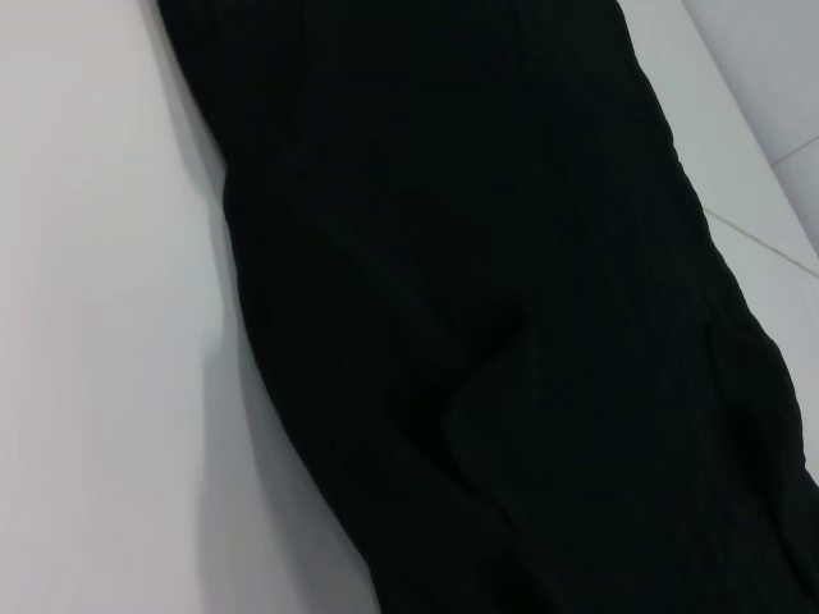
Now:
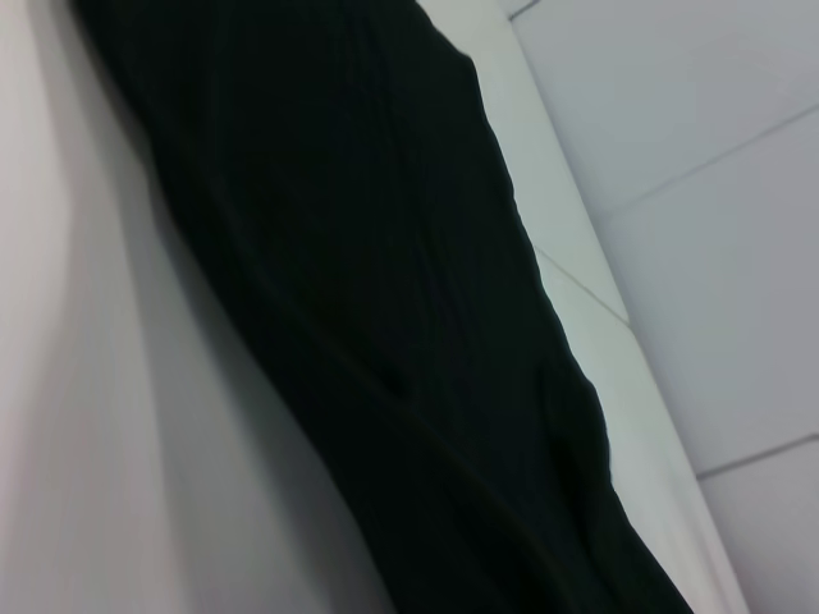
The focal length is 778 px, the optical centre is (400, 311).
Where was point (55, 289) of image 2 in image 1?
[235, 409]
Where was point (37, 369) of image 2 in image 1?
[227, 500]
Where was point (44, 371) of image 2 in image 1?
[233, 502]
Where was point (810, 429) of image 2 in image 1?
out of view
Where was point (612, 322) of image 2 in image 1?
[806, 281]
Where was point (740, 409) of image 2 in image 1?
out of view
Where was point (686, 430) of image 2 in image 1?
out of view
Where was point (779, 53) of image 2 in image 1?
out of view
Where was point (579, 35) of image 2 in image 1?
out of view
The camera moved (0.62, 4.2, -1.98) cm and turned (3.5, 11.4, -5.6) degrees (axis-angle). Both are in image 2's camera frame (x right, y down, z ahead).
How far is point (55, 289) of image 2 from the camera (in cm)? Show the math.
Match in image 1: (235, 409)
Lens distortion: small
Corrected for the turn = (235, 409) rotated by (-3.5, -11.4, 5.6) degrees = (49, 440)
Parallax in y = 440 - 289 = 151 px
Pixels from centre = 440 - 311 = 129 px
Depth = (focal length × move down - pixels from centre × move ahead) / parallax = (778 × 4.2 - 129 × (-1.98)) / 151 = (3267.6 - (-255.42)) / 151 = 3523.02 / 151 = 23.3 cm
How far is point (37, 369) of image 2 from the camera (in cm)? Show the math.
Match in image 1: (227, 500)
Lens distortion: small
Corrected for the turn = (227, 500) rotated by (-3.5, -11.4, 5.6) degrees = (28, 539)
Parallax in y = 539 - 369 = 170 px
Pixels from centre = 539 - 311 = 228 px
Depth = (focal length × move down - pixels from centre × move ahead) / parallax = (778 × 4.2 - 228 × (-1.98)) / 170 = (3267.6 - (-451.44)) / 170 = 3719.04 / 170 = 21.9 cm
